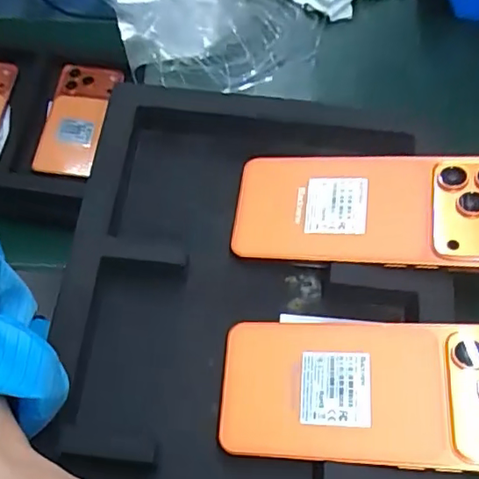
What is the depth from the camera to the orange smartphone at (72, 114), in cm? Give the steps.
Edges: (95, 66), (58, 175)
Real size parallel to the image plane ≈ 13.6 cm
Size in pixels = √((95 − 58)² + (175 − 66)²) = 115 px
Focal length ≈ 550 px
Distance = focal length × real size ÷ size in pixels = 550 × 13.6 ÷ 115 = 65.0 cm
